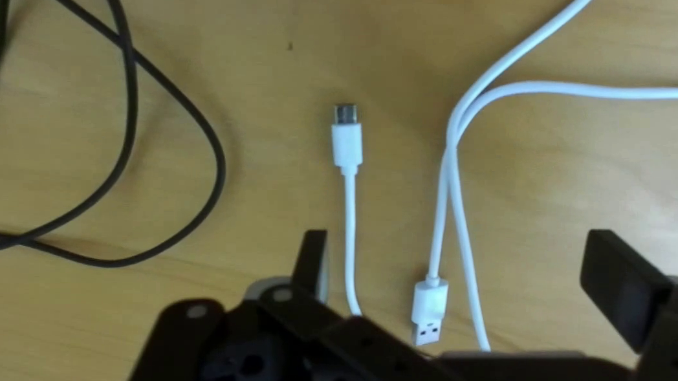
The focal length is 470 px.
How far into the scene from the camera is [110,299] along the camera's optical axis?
0.227m

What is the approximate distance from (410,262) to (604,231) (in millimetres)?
80

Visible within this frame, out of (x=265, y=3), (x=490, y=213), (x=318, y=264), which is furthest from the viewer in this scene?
(x=490, y=213)

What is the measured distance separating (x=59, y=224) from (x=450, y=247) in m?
0.163

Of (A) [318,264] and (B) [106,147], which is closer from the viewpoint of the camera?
(A) [318,264]

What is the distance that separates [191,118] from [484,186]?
120 mm

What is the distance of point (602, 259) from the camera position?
144 mm

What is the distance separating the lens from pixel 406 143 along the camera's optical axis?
186mm

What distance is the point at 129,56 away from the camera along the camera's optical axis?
0.177 metres

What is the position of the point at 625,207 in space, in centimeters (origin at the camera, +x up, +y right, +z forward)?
(-0.7, 11.5, 18.5)

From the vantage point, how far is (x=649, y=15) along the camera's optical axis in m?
0.160

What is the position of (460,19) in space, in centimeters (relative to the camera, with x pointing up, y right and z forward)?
(6.1, 4.3, 16.7)

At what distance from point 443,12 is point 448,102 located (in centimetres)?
3.2

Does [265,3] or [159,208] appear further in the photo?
[159,208]

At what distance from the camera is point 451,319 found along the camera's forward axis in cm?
21.3

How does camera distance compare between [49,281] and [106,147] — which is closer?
[106,147]

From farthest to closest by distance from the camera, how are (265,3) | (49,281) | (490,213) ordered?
(49,281)
(490,213)
(265,3)

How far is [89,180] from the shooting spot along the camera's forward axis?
20.5 cm

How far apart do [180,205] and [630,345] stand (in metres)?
0.171

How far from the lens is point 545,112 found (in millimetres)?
176

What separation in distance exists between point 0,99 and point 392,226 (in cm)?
16.5

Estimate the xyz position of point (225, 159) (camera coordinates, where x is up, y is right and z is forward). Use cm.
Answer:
(1.3, -4.6, 19.6)

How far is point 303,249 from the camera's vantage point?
0.463 ft
